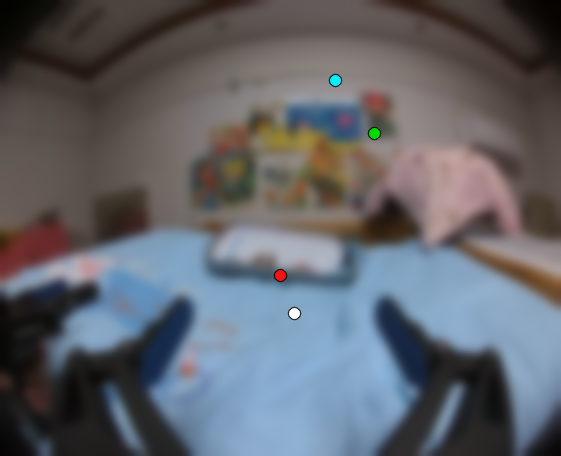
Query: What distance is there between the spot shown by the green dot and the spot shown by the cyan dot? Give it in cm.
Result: 47.2 centimetres
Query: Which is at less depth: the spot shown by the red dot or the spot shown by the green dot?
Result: The spot shown by the red dot
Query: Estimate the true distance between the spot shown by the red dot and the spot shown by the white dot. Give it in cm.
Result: 12.8 centimetres
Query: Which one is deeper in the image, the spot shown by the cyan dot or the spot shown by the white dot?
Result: The spot shown by the cyan dot
